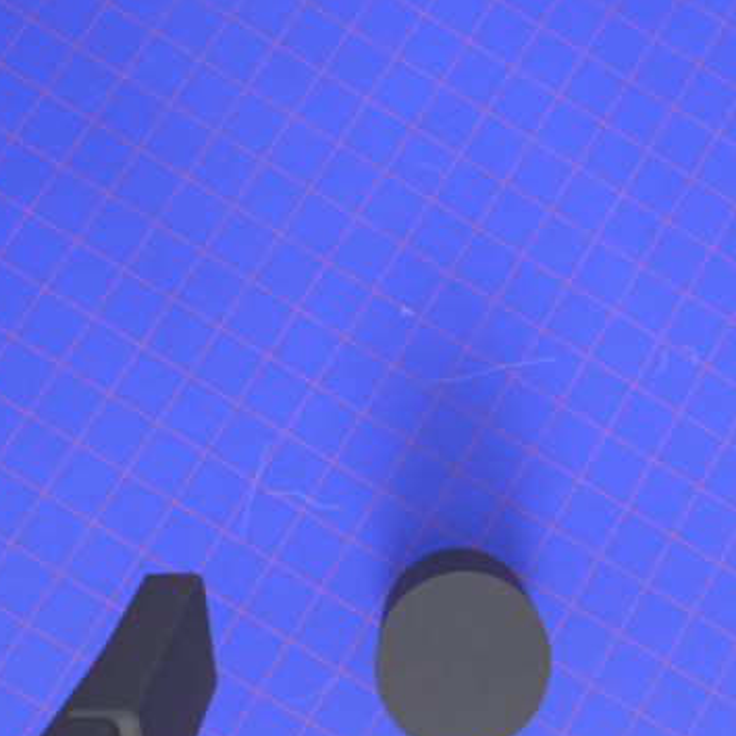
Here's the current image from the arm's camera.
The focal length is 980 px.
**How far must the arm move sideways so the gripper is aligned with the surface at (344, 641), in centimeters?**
2.8 centimeters left, roughly.

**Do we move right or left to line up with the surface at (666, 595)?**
Looks like right.

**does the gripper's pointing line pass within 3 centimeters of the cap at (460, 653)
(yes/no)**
yes

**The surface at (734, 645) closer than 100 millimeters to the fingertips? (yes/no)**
yes

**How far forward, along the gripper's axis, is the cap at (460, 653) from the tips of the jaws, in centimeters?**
About 0.7 centimeters.

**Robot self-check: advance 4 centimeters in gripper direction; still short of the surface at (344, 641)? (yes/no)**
no

